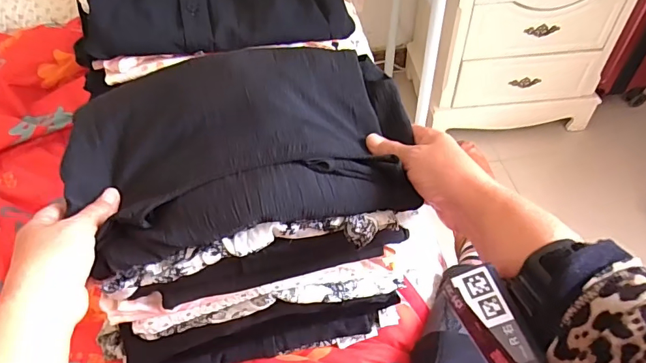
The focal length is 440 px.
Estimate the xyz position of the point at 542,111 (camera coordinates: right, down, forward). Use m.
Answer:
(0.689, -0.220, 1.387)

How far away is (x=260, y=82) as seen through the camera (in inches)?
15.42

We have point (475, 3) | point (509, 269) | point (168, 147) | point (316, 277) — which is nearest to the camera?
point (509, 269)

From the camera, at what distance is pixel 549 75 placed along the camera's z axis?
1.284m

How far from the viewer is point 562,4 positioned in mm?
1107

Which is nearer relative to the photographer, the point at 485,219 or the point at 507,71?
the point at 485,219

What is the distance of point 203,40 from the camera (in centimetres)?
54.3

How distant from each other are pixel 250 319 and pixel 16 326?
22.1cm

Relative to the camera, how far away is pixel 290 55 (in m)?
0.438

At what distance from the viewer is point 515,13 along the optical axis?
1.122 meters

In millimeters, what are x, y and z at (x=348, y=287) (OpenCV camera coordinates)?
(27, 112, 469)

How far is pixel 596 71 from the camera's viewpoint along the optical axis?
128.8 cm

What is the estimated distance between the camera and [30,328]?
0.927 feet

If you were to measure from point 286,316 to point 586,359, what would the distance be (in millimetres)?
314

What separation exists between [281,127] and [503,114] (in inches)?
45.79

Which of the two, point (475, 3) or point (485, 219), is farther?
point (475, 3)

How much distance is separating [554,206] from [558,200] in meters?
0.023

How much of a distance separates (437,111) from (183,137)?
3.564 feet

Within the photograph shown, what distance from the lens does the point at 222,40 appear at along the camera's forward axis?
0.546 metres

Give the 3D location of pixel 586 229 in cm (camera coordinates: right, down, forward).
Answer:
(81.7, 14.9, 137.3)

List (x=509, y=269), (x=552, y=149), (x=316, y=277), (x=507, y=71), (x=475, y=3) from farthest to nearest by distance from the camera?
(x=552, y=149) → (x=507, y=71) → (x=475, y=3) → (x=316, y=277) → (x=509, y=269)

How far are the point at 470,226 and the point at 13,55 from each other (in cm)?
82.6

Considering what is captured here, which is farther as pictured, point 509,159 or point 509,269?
point 509,159
